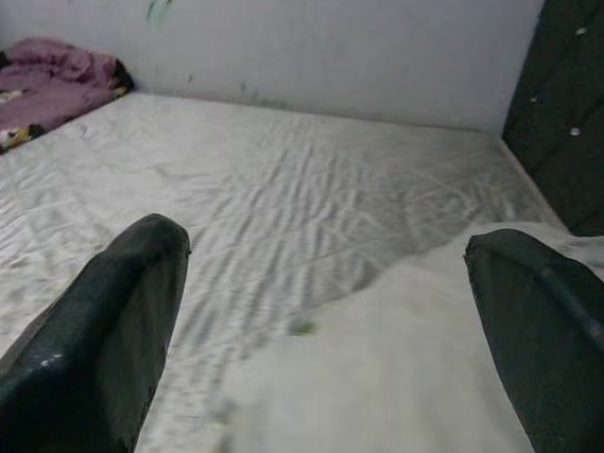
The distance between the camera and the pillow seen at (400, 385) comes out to 14.3 inches.
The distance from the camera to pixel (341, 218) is 34.2 inches.
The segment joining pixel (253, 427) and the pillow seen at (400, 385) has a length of 5.3 inches.
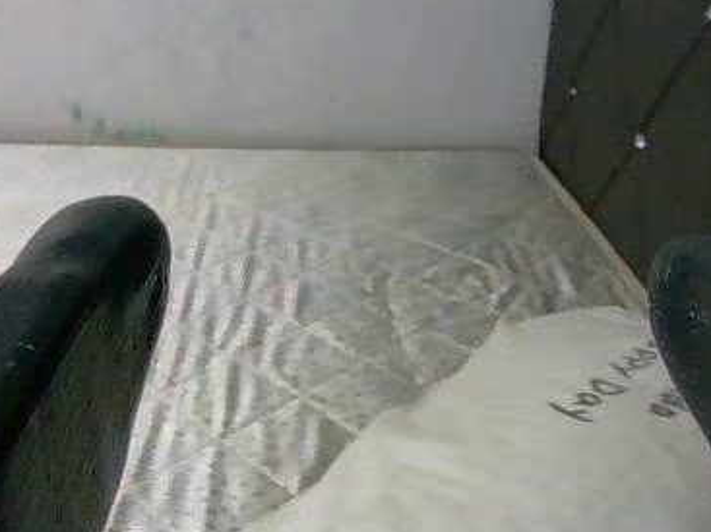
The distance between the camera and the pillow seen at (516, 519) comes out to 16.6 inches.
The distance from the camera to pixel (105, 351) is 3.2 inches.
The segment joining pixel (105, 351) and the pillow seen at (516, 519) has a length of 14.9 inches.
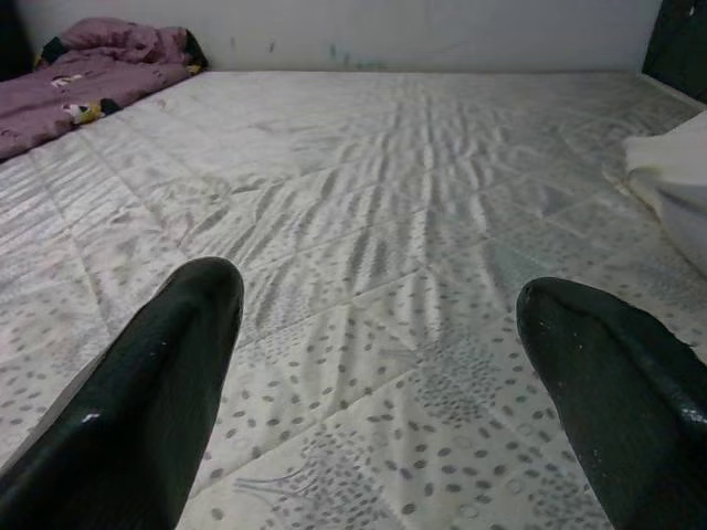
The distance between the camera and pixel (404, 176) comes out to 25.9 inches.
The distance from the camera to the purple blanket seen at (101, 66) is 48.6 inches.
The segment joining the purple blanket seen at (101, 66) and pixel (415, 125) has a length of 37.1 inches.
